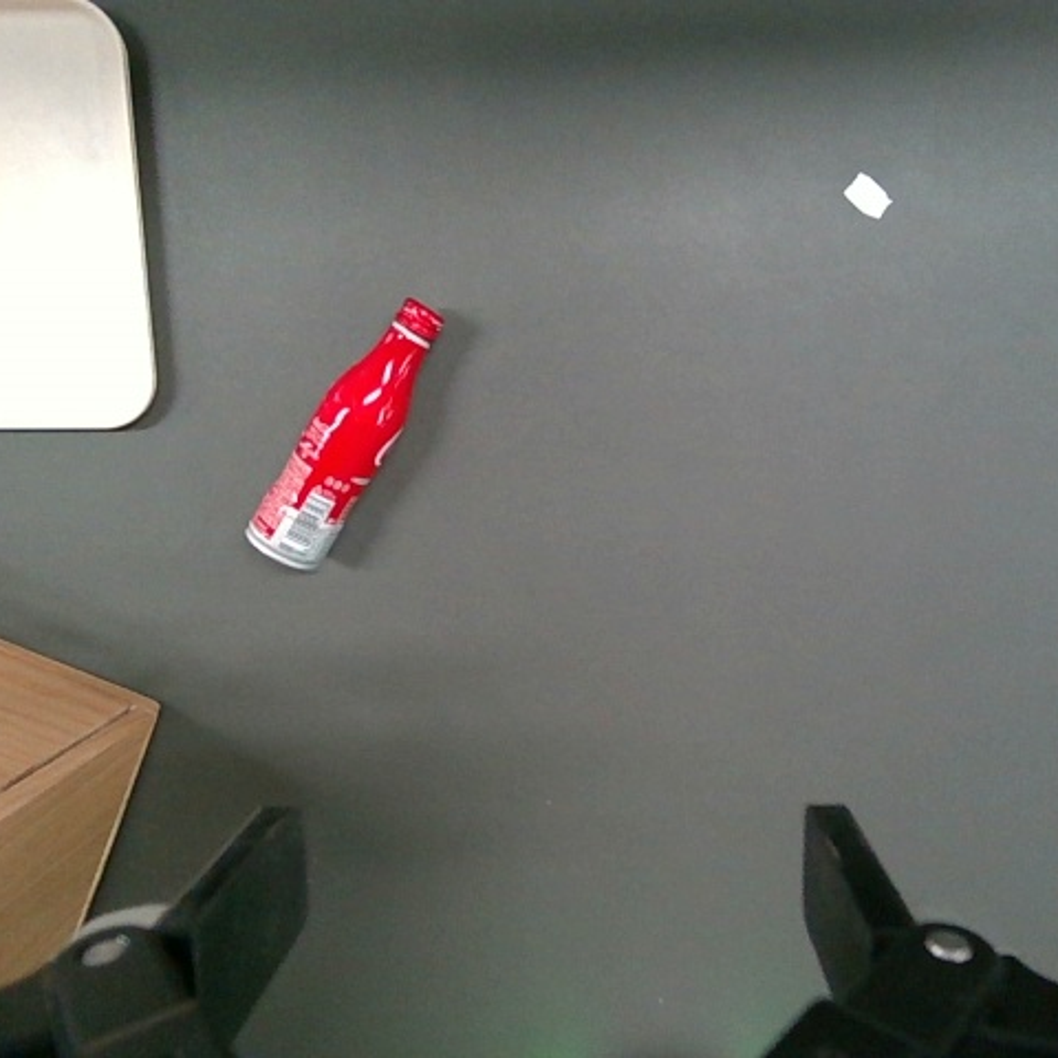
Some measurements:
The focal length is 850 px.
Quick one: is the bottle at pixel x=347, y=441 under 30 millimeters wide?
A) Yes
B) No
B
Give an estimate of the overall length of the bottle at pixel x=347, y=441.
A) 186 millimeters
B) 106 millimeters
A
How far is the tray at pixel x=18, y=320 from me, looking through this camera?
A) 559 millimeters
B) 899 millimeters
A
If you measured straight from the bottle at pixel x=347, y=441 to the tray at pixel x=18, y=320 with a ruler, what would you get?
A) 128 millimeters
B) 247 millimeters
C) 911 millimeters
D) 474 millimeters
B
